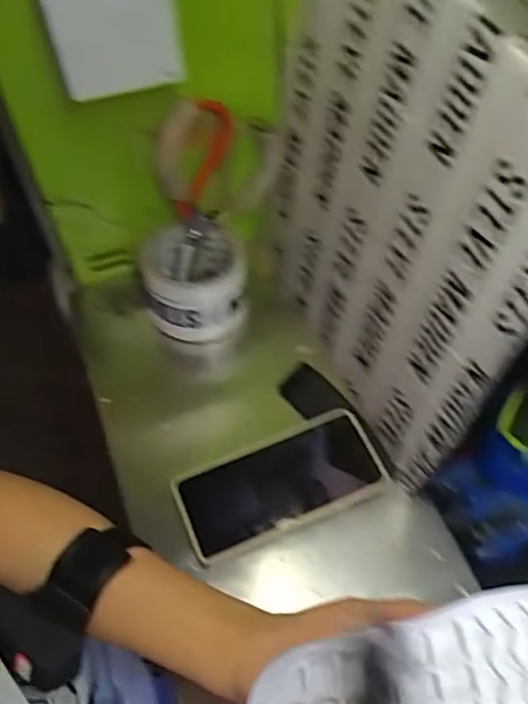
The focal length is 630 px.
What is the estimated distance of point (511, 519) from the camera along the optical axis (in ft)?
1.764

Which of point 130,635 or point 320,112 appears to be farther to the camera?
point 320,112

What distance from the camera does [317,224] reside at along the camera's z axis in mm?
579

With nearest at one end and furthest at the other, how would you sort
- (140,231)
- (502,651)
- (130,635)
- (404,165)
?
(502,651), (130,635), (404,165), (140,231)

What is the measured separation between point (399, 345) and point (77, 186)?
0.328m

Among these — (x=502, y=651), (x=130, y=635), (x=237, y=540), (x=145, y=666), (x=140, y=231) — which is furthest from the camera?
(x=140, y=231)

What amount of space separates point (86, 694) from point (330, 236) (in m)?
0.418

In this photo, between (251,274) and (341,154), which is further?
(251,274)

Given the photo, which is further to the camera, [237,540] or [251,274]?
[251,274]

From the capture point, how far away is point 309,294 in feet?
2.082

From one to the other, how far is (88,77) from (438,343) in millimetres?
316

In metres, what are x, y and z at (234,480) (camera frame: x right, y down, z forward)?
(-0.024, 0.108, 0.526)

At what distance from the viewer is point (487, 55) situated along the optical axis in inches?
13.53

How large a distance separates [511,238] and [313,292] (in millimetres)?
290

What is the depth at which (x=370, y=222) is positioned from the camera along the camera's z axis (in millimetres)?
489

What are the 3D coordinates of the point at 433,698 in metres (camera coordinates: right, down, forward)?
(0.082, 0.167, 0.292)

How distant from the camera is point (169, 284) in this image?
587 mm

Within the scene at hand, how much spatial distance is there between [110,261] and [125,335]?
8.1 cm

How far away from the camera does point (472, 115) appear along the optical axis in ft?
1.186

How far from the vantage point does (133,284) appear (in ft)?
2.275

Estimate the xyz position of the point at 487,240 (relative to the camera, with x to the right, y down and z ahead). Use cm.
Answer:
(13.0, -6.4, 36.5)

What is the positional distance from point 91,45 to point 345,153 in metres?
0.198

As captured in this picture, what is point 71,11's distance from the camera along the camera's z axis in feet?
1.447
